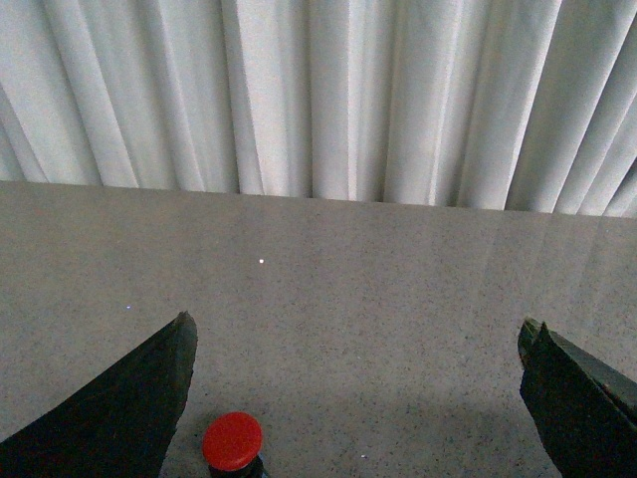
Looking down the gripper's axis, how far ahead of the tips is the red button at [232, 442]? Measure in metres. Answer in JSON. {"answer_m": 0.077}
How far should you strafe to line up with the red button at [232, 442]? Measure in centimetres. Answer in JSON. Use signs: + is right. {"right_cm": -6.3}
